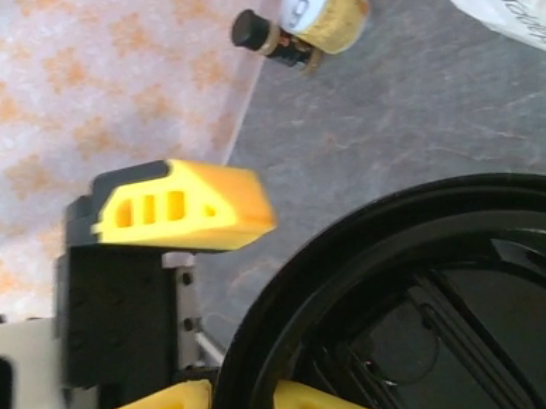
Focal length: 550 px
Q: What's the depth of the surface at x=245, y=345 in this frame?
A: approx. 84 mm
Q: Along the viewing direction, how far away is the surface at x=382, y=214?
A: approx. 87 mm
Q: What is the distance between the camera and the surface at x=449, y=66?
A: approx. 500 mm
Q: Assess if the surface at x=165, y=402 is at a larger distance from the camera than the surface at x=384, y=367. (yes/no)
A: no
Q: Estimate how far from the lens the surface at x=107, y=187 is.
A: approx. 198 mm
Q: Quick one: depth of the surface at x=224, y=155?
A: approx. 753 mm
